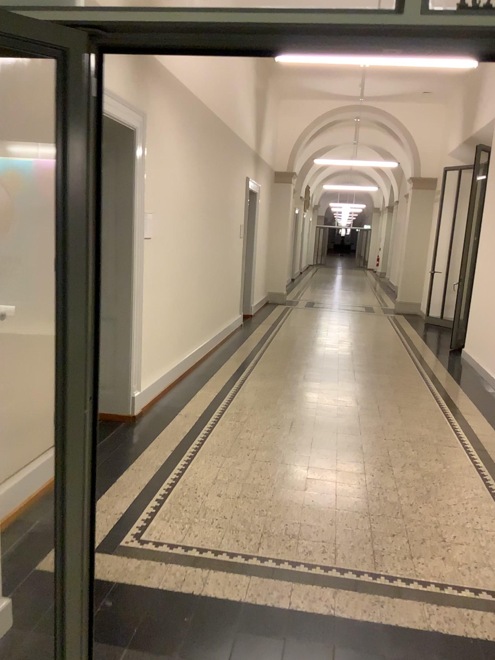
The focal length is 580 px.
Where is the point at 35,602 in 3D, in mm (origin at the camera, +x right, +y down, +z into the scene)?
(-615, 792, 1682)

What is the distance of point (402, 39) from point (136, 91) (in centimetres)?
341

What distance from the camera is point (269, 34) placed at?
57.3 inches

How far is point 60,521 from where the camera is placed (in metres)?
1.63

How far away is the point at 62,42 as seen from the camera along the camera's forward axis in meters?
1.45

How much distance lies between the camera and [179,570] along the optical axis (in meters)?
2.77

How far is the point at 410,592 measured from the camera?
8.89ft

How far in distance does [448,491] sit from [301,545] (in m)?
1.30

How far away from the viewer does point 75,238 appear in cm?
160

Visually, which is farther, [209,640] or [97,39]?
[209,640]

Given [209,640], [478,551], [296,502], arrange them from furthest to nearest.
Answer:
[296,502] → [478,551] → [209,640]

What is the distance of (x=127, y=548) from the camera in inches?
115

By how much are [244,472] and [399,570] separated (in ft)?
4.39

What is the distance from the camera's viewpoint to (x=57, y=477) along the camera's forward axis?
1.61m

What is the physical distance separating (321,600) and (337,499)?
1.05 meters

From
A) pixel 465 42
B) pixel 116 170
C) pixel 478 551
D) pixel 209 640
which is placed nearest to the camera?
pixel 465 42

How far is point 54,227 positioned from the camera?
4.95 feet

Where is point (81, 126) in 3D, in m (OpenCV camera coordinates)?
(-0.44, -0.54, 1.54)

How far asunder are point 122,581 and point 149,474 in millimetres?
1142

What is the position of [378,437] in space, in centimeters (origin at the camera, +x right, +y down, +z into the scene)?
(107, 88, 474)

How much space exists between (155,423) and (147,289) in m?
1.10

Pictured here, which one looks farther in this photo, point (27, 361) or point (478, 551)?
point (478, 551)

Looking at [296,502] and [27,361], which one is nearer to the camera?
[27,361]
